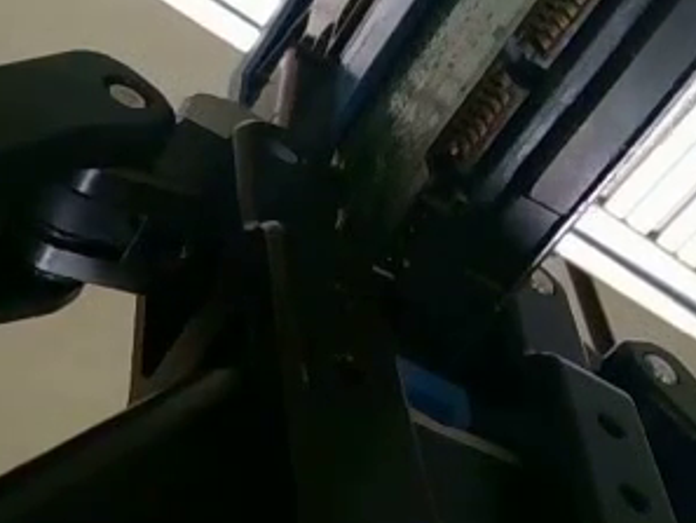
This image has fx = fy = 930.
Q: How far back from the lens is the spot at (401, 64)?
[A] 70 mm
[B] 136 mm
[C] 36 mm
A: B
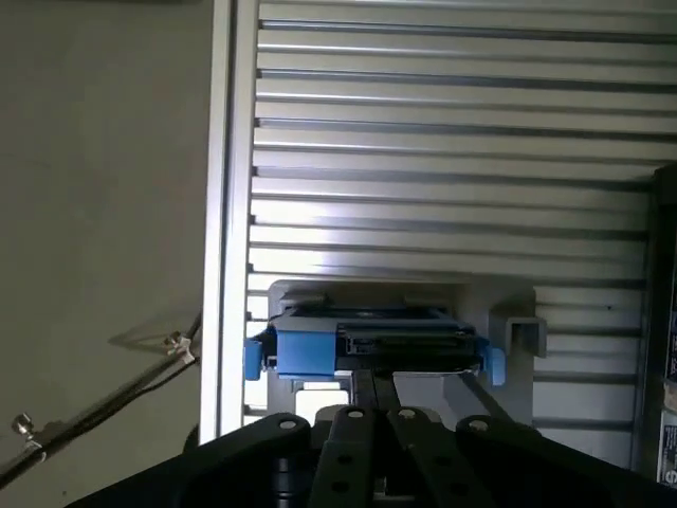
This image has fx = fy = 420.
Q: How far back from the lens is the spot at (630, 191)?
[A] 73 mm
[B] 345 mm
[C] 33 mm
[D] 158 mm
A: B
